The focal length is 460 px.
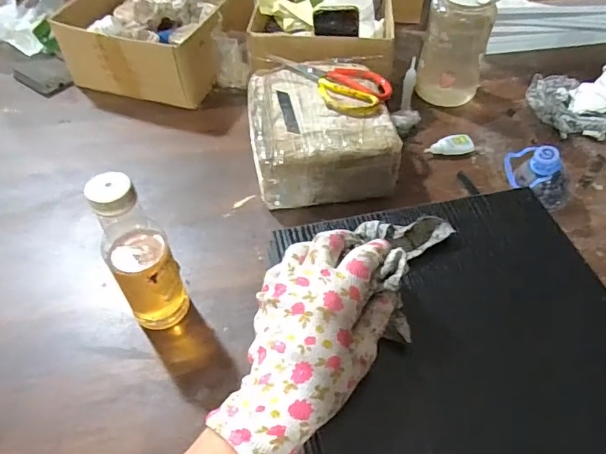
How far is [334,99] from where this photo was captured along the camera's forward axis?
2.176 ft

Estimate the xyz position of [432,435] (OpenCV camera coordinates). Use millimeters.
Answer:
(109, 175, 382)

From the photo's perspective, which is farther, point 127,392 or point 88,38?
point 88,38

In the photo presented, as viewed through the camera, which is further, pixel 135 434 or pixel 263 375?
pixel 135 434

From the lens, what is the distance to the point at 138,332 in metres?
0.553

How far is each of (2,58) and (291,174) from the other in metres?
0.636

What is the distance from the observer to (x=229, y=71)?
824 millimetres

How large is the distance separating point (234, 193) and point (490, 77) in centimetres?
56.9

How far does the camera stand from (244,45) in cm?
82.0

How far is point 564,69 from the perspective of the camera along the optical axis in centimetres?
96.8

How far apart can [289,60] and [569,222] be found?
0.490 meters

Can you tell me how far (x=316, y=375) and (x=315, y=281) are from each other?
0.060m

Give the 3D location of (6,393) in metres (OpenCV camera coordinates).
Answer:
(-0.313, 0.176, 0.510)

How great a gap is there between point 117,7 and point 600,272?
36.03 inches

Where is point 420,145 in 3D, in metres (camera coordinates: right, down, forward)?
(0.196, -0.136, 0.759)

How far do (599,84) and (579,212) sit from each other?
277 mm

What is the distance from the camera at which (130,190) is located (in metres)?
0.423

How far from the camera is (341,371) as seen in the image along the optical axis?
11.08 inches

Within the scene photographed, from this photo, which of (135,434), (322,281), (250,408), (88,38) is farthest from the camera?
(88,38)

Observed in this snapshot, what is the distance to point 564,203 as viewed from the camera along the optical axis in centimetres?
67.2

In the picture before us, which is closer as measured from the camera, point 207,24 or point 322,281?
point 322,281

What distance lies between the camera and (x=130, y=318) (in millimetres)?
566

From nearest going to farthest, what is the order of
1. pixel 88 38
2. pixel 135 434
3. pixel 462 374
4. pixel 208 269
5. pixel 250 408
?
pixel 250 408, pixel 462 374, pixel 135 434, pixel 208 269, pixel 88 38
